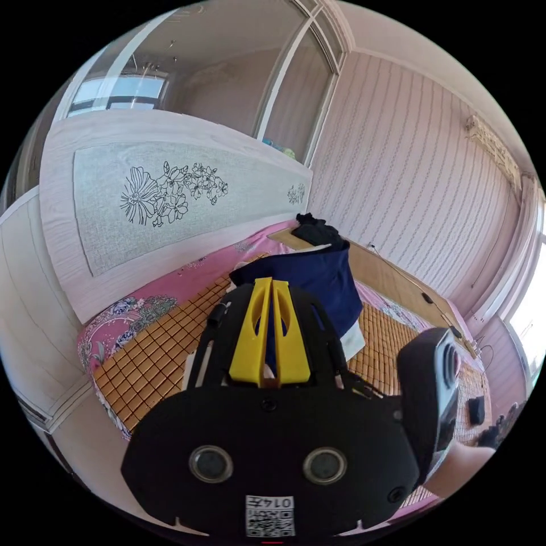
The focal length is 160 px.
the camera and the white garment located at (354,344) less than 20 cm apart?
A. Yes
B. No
B
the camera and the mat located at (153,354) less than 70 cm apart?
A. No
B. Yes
B
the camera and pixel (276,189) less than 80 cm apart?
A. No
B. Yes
A
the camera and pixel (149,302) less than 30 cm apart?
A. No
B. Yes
A
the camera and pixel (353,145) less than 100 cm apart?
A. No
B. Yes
A
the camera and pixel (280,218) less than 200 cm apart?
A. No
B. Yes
B
